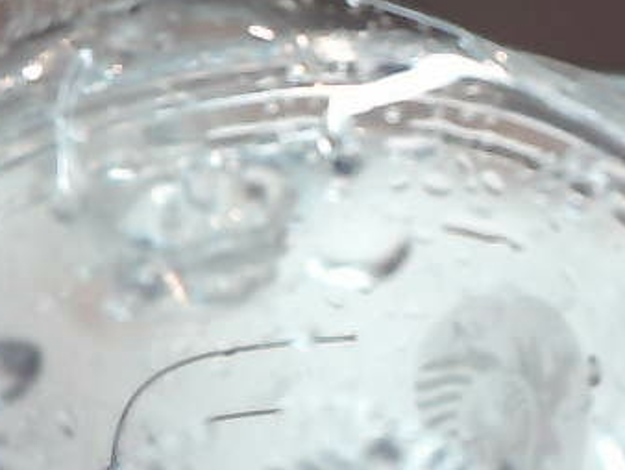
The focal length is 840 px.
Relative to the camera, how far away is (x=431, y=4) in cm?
51.5

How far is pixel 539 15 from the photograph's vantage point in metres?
0.470

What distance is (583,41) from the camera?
462mm

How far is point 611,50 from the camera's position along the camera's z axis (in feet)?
1.491

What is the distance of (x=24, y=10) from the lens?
33.3 cm

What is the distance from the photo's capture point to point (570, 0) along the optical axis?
1.475 ft
